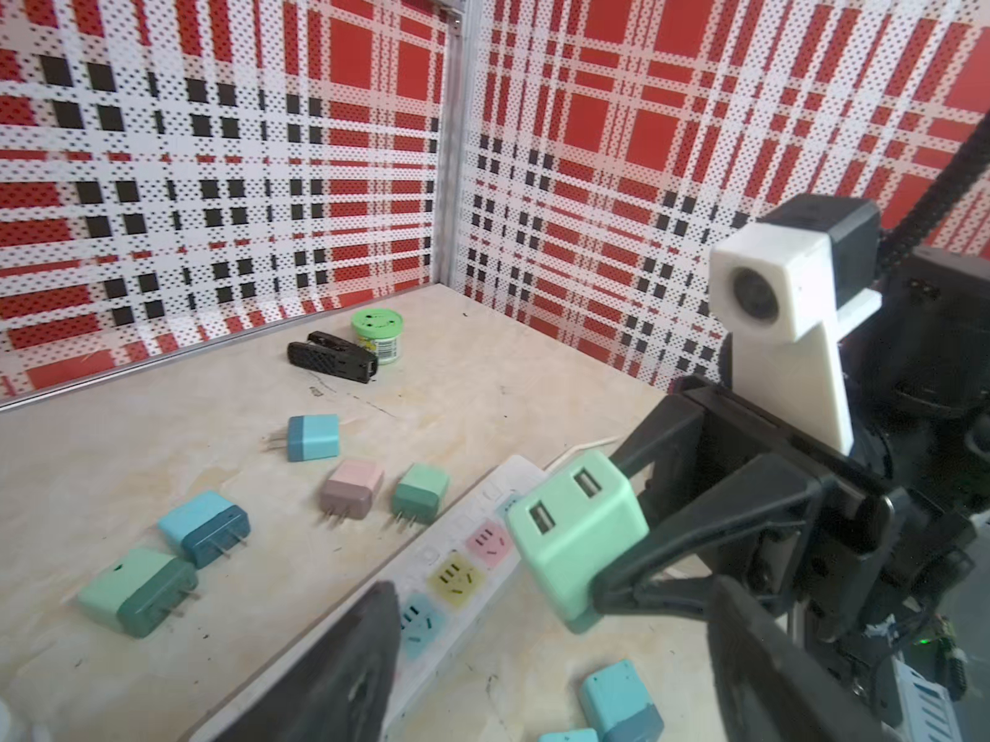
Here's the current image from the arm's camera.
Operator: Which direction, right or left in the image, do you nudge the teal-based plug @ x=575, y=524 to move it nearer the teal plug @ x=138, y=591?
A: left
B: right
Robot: A
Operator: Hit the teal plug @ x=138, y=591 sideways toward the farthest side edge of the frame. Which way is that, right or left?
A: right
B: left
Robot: A
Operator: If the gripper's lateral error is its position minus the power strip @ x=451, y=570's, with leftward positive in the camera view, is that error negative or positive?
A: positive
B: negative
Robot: B
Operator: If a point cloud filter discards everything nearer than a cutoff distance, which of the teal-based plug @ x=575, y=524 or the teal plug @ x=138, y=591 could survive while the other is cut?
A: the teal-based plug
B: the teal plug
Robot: B
